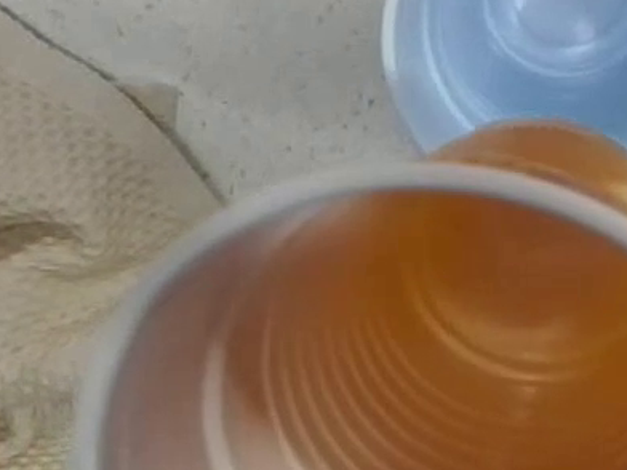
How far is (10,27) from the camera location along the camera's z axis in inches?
17.08

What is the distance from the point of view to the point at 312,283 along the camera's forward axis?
200 mm

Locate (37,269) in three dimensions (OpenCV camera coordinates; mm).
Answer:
(-91, 13, 423)

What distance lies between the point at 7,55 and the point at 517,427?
0.897ft

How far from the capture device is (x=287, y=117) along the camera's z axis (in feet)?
1.453

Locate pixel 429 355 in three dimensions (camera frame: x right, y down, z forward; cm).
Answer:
(2.2, 2.2, 21.7)

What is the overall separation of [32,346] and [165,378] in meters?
0.267

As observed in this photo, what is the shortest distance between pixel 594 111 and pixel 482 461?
0.205m

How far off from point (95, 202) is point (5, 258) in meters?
0.037

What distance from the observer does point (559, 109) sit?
15.54 inches

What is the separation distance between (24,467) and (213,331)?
32.2 cm

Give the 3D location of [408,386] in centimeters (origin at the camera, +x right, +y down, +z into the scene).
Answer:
(1.7, 2.7, 21.2)

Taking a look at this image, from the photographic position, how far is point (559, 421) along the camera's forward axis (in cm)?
21.0

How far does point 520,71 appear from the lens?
0.403 m

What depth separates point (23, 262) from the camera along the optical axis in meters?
0.422

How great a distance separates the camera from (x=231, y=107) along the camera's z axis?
1.464ft

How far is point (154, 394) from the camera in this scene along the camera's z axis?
16.9 cm
